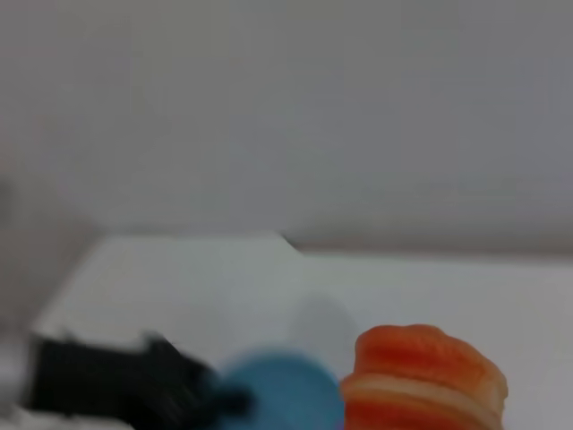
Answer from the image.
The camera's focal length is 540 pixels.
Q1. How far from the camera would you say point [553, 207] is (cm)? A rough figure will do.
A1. 43 cm

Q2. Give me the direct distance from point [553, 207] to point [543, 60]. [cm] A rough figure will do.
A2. 13 cm

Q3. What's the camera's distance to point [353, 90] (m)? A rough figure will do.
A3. 0.42 m

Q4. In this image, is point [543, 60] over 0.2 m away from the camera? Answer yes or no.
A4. Yes

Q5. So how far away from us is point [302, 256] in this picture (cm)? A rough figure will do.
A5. 62 cm

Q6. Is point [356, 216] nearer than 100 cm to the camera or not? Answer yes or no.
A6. Yes

